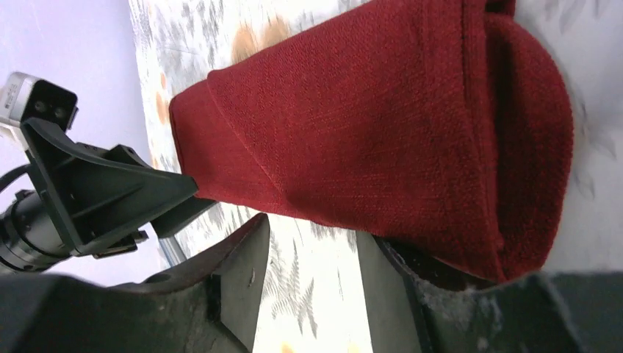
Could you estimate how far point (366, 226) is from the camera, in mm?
Point (366, 226) sits about 120 mm away.

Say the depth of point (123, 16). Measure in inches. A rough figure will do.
Close to 20 in.

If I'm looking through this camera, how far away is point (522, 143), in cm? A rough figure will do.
Close to 8 cm.

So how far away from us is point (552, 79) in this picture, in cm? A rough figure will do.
Roughly 8 cm from the viewpoint.

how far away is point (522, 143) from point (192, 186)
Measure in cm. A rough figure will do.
Straight line: 20 cm.

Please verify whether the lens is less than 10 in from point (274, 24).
yes

